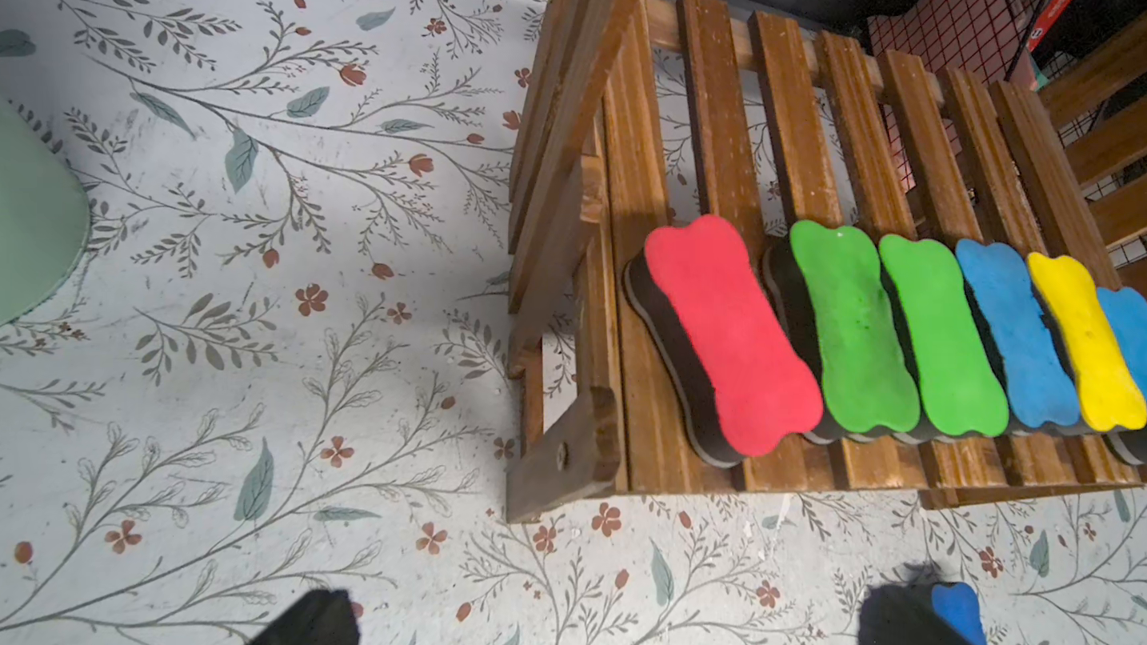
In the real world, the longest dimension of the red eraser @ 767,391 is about 0.066 metres.
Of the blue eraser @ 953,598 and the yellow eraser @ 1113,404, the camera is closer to the yellow eraser.
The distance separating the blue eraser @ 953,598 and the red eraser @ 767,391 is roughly 0.273 metres.
